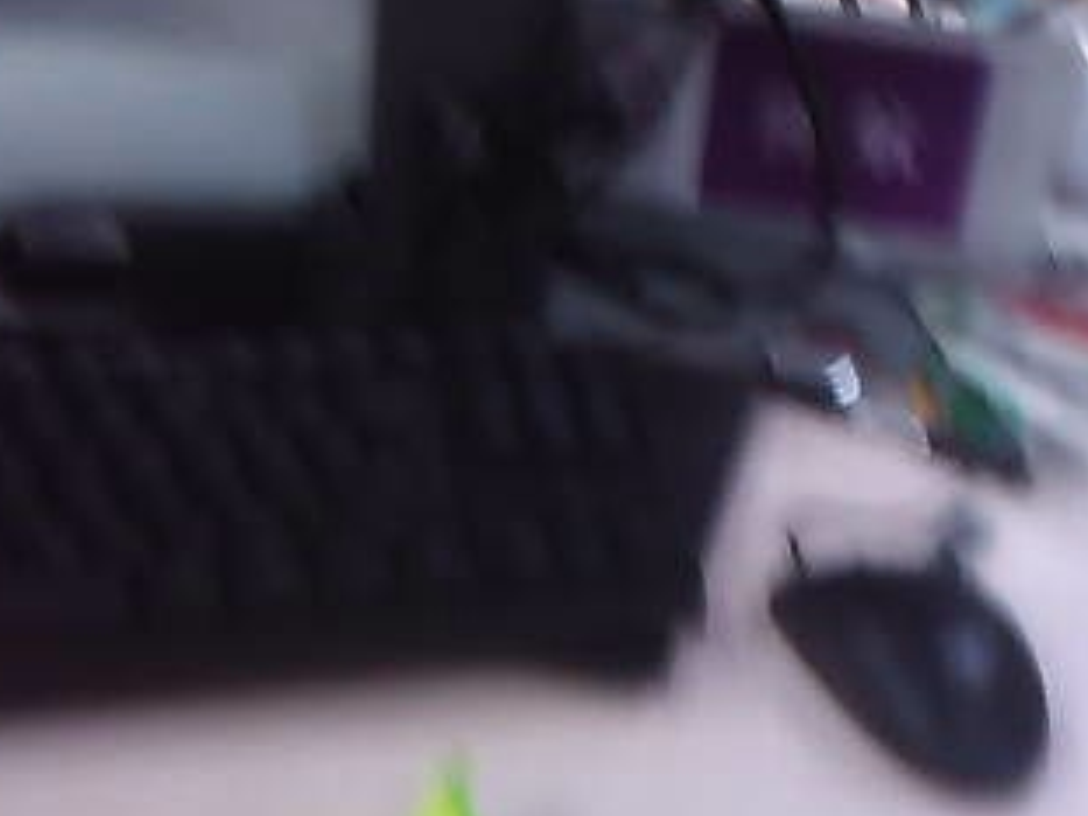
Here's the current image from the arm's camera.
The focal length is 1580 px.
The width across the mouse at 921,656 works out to 59 millimeters.
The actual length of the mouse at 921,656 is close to 88 millimeters.
